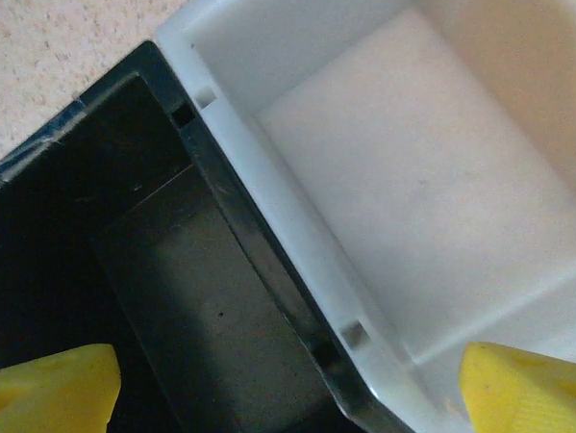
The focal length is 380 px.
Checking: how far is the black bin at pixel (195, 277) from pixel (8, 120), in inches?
6.9 inches
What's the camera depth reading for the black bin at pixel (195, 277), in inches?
7.9 inches
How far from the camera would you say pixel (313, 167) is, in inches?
7.7 inches
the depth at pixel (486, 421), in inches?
3.2 inches
